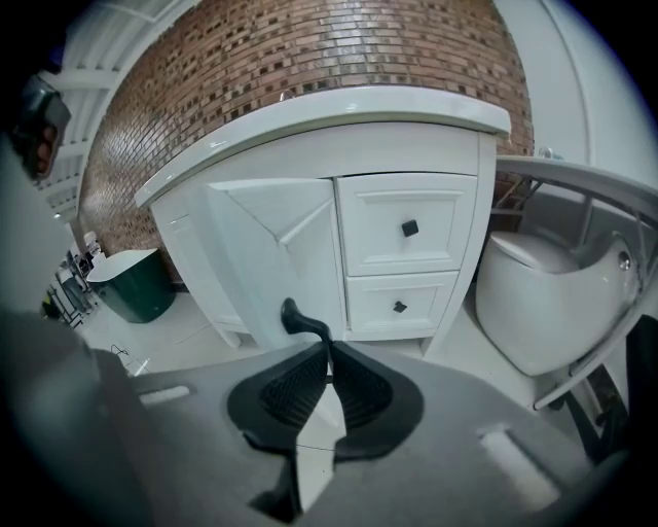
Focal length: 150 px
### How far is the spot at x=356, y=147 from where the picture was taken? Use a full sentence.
The spot at x=356, y=147 lies at roughly 23.2 cm from the camera.

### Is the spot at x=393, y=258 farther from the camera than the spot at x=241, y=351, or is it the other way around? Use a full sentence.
Of the spot at x=393, y=258 and the spot at x=241, y=351, the camera is farther from the spot at x=241, y=351.

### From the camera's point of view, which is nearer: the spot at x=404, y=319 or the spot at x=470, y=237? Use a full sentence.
In this photo, of the spot at x=404, y=319 and the spot at x=470, y=237, the one closer to the camera is the spot at x=470, y=237.

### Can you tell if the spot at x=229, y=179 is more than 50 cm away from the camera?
No

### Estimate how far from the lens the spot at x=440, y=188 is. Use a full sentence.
The depth of the spot at x=440, y=188 is 24.6 cm.

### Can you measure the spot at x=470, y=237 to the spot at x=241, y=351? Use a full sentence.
The distance from the spot at x=470, y=237 to the spot at x=241, y=351 is 101.0 cm.

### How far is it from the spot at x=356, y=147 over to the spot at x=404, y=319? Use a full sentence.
Measured point to point, the spot at x=356, y=147 and the spot at x=404, y=319 are 45.9 cm apart.

